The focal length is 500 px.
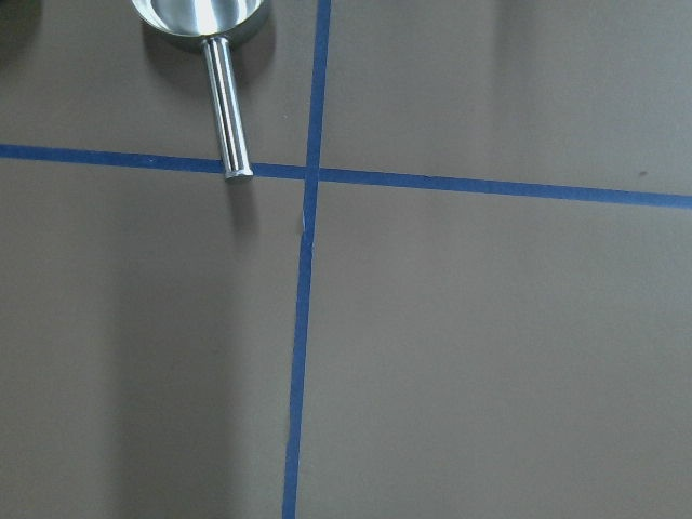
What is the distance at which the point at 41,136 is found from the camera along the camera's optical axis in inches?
14.31

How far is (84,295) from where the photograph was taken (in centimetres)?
36.6

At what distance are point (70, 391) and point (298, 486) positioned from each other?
0.182 metres

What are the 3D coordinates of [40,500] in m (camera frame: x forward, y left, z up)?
(0.365, 0.225, -0.178)

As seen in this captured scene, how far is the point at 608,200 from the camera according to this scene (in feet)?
1.278

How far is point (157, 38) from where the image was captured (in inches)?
14.48

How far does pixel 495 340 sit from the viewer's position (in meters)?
0.385

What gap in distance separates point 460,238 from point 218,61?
0.694ft

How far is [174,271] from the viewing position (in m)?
0.370

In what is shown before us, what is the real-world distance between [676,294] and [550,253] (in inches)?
4.21

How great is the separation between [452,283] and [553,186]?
0.109 m

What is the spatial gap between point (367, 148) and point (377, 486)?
0.256 m

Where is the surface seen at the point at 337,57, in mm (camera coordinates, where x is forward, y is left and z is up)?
(376, 7, 150)

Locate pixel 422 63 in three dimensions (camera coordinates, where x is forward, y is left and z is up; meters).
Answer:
(0.380, -0.057, 0.148)

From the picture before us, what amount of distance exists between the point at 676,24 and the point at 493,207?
8.16 inches

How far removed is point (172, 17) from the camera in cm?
35.2

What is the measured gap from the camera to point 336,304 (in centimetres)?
37.7

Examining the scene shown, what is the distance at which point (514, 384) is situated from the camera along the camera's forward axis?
1.265ft
